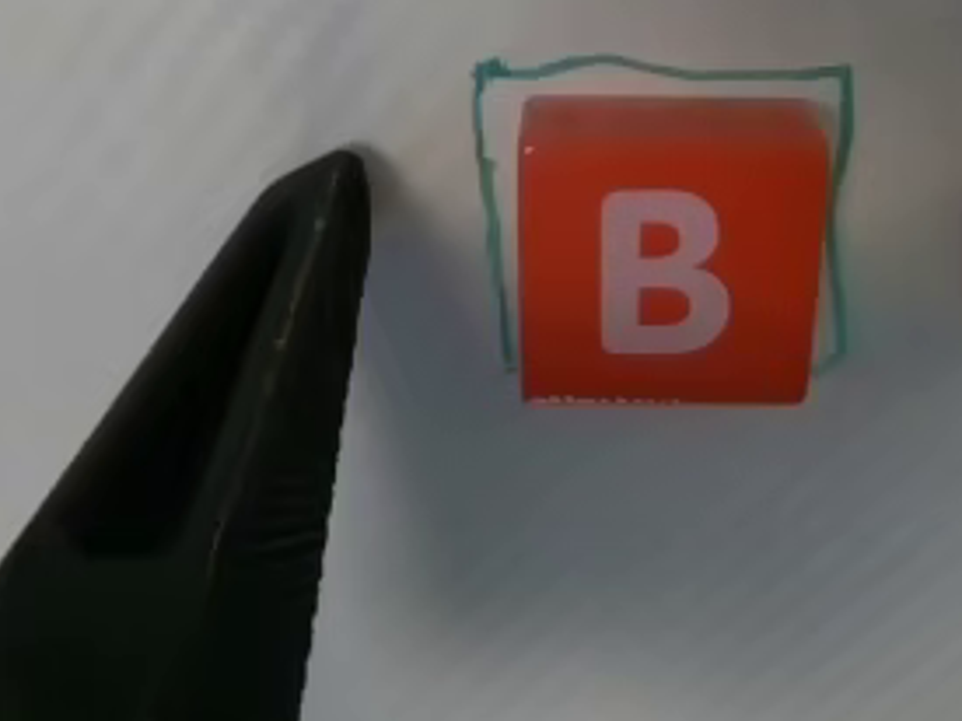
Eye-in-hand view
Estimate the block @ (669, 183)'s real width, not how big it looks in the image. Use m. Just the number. 0.030
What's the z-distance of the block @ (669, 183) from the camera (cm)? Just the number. 10.9
